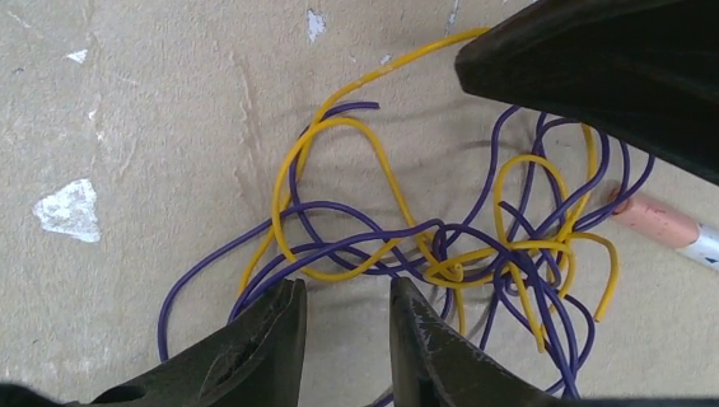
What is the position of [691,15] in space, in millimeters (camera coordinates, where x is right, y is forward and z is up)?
(51, 82, 29)

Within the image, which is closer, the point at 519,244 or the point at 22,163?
the point at 22,163

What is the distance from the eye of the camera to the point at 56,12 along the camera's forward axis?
0.469 ft

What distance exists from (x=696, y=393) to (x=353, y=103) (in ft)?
0.572

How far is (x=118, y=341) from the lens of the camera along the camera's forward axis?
0.520 feet

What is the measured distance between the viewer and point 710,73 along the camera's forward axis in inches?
3.46

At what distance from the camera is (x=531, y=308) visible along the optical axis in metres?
0.181

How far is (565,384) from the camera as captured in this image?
18.0 centimetres

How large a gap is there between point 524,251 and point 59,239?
0.453 feet

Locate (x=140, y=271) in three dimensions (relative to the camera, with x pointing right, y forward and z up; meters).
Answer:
(-0.062, 0.157, -0.019)

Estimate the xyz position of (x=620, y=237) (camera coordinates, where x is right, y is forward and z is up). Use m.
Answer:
(0.092, 0.189, -0.012)

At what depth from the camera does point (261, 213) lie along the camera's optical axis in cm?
16.2

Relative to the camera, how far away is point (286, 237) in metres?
0.165

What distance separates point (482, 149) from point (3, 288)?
144mm

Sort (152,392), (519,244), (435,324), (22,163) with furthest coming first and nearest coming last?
(519,244) > (22,163) > (435,324) > (152,392)

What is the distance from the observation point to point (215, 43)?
152 millimetres

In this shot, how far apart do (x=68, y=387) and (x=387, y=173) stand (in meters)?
0.111

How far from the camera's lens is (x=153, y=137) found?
15.3 cm

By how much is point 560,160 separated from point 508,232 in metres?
0.030

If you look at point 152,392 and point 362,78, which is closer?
point 152,392

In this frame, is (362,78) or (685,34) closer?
(685,34)

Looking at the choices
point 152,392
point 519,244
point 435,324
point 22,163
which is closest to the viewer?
point 152,392

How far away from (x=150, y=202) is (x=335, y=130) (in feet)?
0.185
